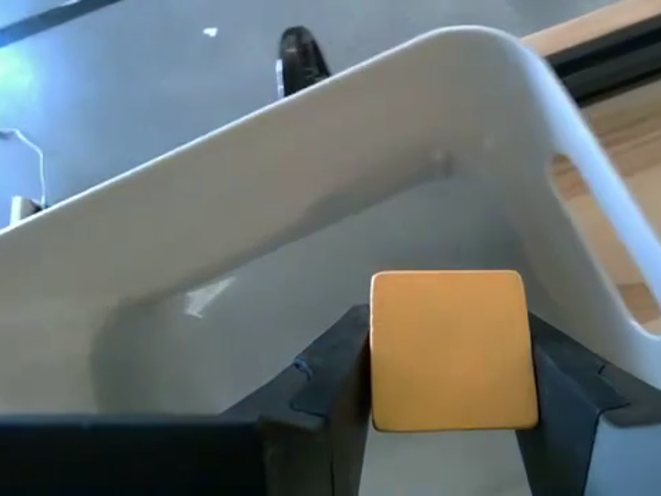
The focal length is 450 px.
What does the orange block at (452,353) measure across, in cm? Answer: Around 3 cm
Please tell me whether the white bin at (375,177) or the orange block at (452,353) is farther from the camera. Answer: The white bin
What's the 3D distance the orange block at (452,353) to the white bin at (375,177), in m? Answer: Around 0.11 m
